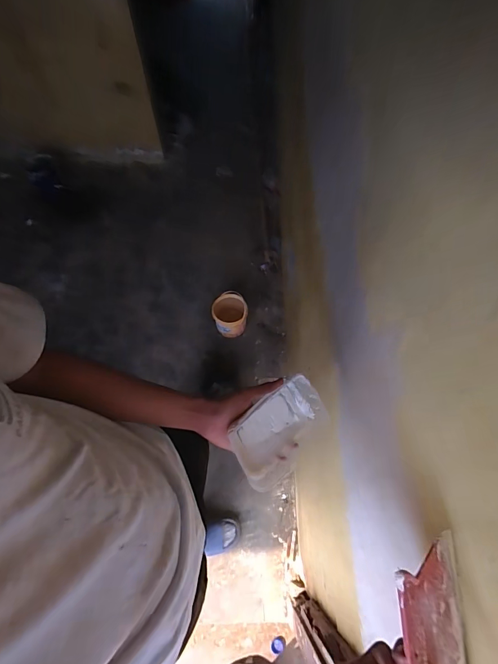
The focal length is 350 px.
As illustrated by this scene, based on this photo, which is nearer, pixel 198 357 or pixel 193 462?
pixel 193 462

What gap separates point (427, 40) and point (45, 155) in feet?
6.062

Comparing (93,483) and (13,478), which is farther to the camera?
(93,483)

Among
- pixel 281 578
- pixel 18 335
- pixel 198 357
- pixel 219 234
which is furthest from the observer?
pixel 219 234

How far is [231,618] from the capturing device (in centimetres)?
114.3

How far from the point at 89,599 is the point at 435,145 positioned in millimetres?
868

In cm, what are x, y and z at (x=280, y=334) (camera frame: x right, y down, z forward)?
(14.8, 1.1, 159.9)

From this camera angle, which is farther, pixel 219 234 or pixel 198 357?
pixel 219 234

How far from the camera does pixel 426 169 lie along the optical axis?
0.732m

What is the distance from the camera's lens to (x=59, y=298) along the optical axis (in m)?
1.653

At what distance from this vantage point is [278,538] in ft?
4.075

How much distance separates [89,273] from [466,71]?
1599 millimetres

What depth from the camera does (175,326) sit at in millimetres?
1625

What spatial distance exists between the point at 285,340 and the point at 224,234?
2.156ft

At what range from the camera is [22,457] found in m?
0.242

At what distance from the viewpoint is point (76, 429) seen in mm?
352

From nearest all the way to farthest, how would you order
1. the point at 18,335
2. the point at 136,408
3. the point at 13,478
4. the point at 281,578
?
the point at 13,478, the point at 18,335, the point at 136,408, the point at 281,578

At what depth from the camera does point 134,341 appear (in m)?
1.621

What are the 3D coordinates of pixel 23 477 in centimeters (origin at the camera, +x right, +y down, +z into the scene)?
(-15.5, 10.0, 24.0)

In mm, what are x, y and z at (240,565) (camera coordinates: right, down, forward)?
(-29, 827, 1216)

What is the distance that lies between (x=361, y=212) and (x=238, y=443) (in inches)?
27.42

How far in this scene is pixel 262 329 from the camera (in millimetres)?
1632

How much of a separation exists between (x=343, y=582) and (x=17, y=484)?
2.304 feet
